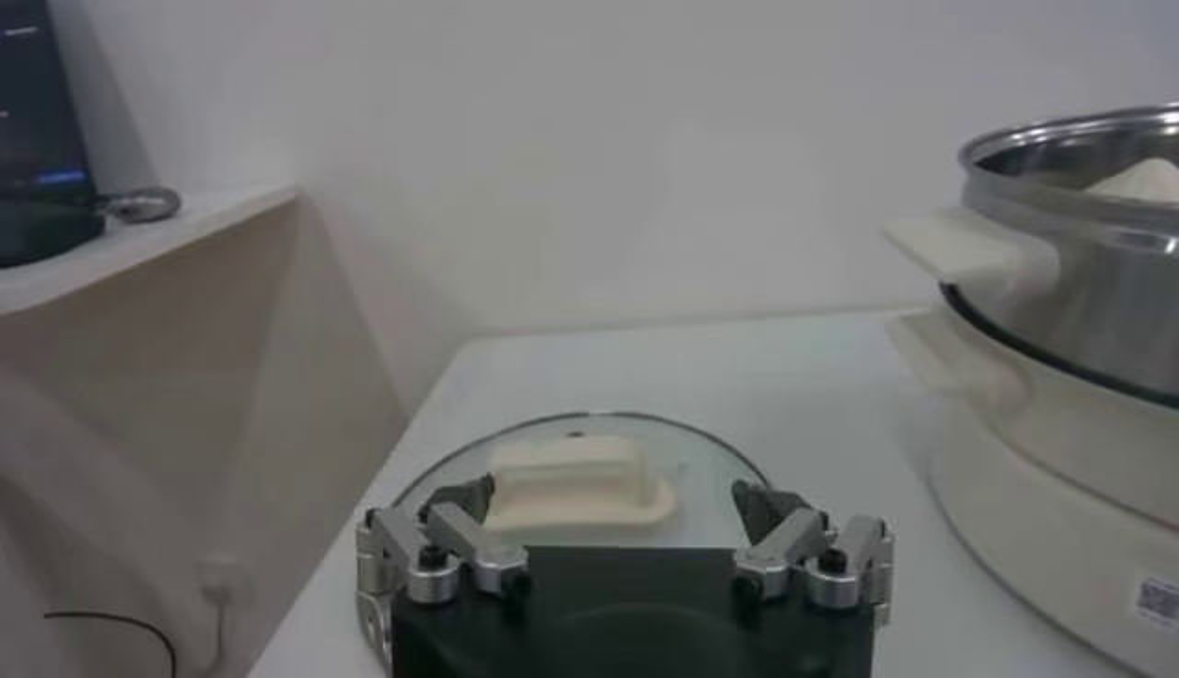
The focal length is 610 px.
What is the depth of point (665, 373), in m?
0.587
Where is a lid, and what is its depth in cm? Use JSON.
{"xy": [612, 479], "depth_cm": 38.7}
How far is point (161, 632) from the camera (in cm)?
106.1
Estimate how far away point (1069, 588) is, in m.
0.277
